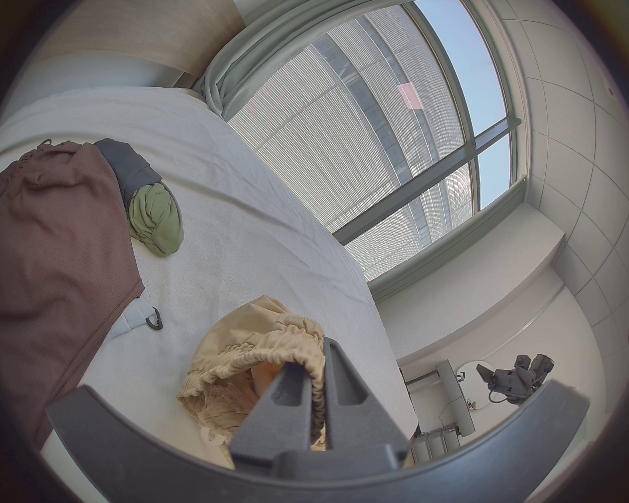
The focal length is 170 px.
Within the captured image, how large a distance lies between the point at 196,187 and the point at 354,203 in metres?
1.294

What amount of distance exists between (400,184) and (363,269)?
38.70 inches

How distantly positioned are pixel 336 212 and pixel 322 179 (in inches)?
13.17

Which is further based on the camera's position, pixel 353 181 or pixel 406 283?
pixel 406 283

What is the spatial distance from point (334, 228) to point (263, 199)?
1016mm

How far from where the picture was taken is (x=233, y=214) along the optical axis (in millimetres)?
436

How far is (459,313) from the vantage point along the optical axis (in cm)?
146.0

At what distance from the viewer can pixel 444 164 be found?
1205 mm

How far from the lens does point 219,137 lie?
609 millimetres

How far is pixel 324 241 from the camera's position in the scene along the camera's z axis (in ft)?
3.583

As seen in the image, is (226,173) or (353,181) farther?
(353,181)

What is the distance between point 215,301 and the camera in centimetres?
26.5

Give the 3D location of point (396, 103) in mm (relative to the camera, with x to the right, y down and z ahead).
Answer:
(617, -1099, 924)

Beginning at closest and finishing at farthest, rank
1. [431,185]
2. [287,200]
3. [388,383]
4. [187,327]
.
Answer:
[187,327] < [388,383] < [287,200] < [431,185]

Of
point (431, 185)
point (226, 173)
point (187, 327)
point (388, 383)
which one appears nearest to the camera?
point (187, 327)

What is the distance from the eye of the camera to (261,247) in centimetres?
47.7

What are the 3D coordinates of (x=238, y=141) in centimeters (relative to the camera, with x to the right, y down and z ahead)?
(-41.9, -62.0, 80.3)

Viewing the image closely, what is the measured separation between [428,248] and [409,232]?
30.8cm

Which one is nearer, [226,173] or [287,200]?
[226,173]

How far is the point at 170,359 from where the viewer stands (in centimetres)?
15.2

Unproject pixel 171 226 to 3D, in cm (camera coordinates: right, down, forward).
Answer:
(-23.0, -4.2, 22.6)

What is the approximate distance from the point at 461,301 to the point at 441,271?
1.448ft

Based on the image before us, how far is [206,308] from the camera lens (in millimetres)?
244
